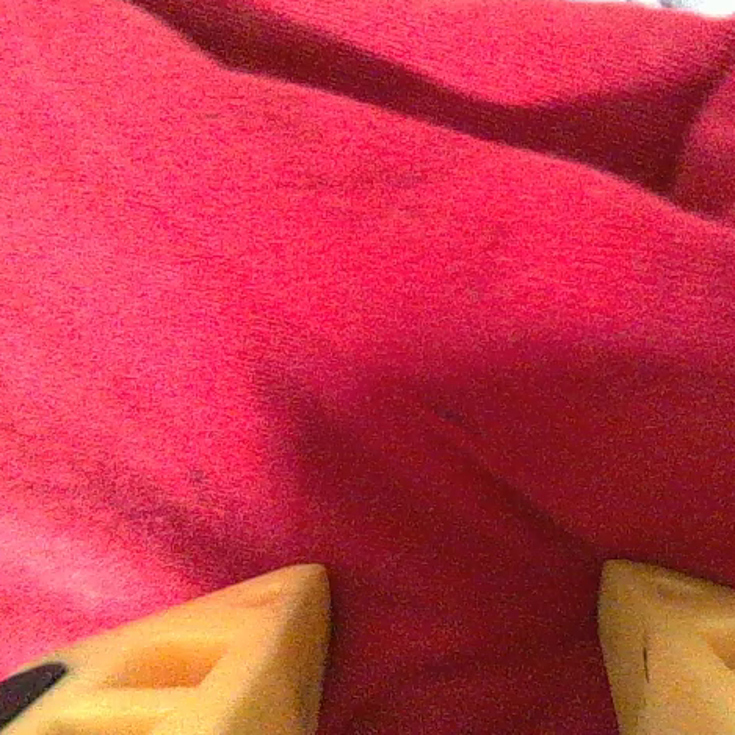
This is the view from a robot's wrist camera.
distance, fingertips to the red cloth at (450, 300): 5 cm
